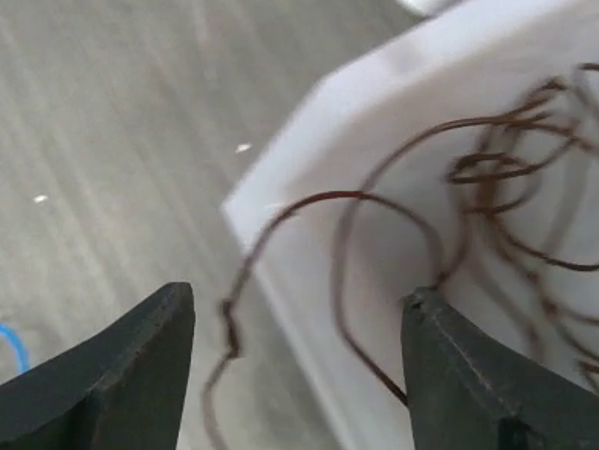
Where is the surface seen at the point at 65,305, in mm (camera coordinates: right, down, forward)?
(-79, 27, 224)

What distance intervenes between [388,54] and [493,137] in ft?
0.235

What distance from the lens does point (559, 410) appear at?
7.6 cm

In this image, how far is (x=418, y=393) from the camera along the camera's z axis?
123mm

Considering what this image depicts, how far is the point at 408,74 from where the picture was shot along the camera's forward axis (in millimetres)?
134

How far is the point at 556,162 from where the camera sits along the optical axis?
194 mm

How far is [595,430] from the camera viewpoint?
0.221 feet

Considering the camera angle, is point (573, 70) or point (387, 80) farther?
point (573, 70)

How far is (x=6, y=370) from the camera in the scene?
0.226 m

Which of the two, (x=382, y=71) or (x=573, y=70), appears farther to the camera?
(x=573, y=70)

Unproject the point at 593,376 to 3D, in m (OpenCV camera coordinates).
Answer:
(0.084, 0.043, 0.189)

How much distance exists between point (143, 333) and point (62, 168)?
0.454ft

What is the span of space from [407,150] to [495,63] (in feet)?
0.159

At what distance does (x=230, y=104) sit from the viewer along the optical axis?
22.2cm

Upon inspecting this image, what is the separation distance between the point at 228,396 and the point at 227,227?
5.4 centimetres

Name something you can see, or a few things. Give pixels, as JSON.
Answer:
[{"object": "white tray", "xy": [279, 204]}]

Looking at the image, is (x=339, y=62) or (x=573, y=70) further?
(x=339, y=62)

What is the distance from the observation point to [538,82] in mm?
187
